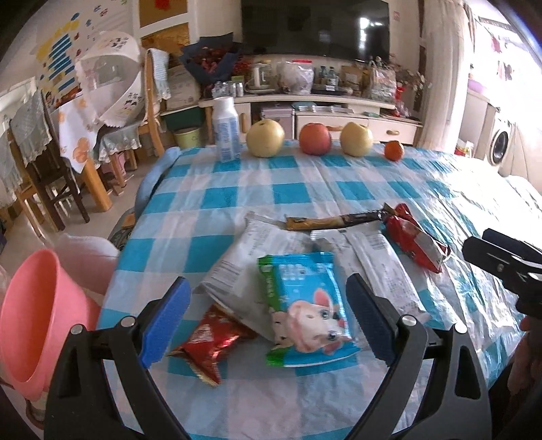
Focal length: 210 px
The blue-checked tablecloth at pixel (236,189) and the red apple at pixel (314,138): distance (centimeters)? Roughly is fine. 20 centimetres.
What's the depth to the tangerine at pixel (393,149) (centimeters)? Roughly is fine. 40 centimetres.
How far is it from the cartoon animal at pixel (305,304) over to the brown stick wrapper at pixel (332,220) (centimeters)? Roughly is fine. 12 centimetres.
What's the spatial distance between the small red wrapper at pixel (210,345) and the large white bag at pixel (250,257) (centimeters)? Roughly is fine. 10 centimetres.
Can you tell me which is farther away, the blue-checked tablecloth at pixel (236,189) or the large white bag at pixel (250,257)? The blue-checked tablecloth.
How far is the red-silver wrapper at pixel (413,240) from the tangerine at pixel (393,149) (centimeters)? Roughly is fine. 29 centimetres.
